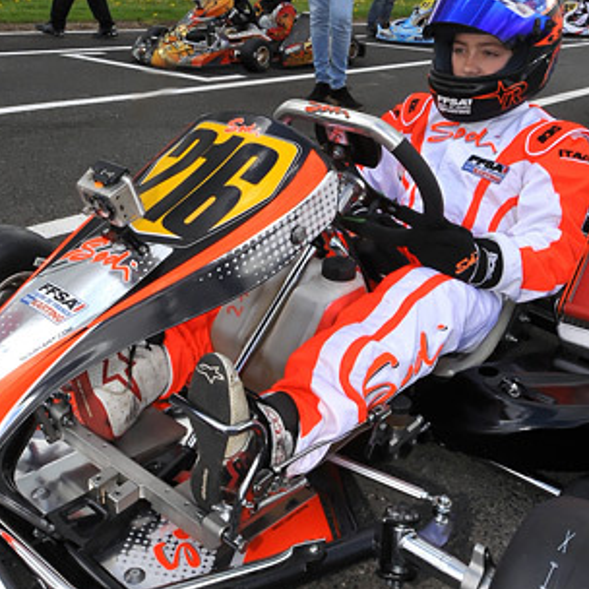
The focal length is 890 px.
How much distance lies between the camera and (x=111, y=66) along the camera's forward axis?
8367 millimetres

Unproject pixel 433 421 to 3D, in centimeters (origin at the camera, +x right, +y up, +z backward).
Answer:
(34, -31, -215)

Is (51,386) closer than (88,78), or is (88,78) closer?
(51,386)

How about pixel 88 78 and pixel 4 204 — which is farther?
pixel 88 78

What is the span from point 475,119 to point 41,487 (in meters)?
1.49

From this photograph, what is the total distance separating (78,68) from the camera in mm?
8102

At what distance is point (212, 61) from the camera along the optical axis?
8764 millimetres

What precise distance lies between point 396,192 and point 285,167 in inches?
28.5

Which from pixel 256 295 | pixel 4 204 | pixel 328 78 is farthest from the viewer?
pixel 328 78

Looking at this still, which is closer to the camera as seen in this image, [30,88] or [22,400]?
[22,400]

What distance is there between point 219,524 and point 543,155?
4.46 ft

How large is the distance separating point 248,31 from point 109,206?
303 inches

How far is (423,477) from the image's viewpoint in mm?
2393

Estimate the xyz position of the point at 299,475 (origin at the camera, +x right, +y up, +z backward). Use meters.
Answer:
(0.01, -0.39, -1.89)

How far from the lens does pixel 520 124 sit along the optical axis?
250 centimetres

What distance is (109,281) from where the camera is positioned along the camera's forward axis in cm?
174

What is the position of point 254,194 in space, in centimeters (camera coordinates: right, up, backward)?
(-9, 21, -193)

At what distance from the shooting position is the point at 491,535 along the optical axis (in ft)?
7.17

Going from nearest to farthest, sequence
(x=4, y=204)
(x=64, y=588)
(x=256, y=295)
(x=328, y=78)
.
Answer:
(x=64, y=588) < (x=256, y=295) < (x=4, y=204) < (x=328, y=78)

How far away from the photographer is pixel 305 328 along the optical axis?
2.12 m

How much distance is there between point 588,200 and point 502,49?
0.46 meters

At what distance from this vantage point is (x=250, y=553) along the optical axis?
1799 millimetres

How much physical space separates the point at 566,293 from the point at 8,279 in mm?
1460
